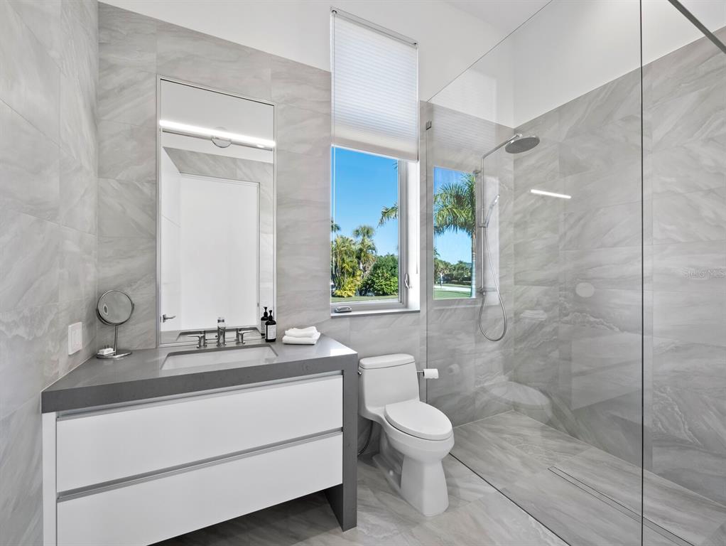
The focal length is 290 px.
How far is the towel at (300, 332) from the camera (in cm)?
180.5
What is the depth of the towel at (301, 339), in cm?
180.4
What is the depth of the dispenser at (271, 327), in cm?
180.9
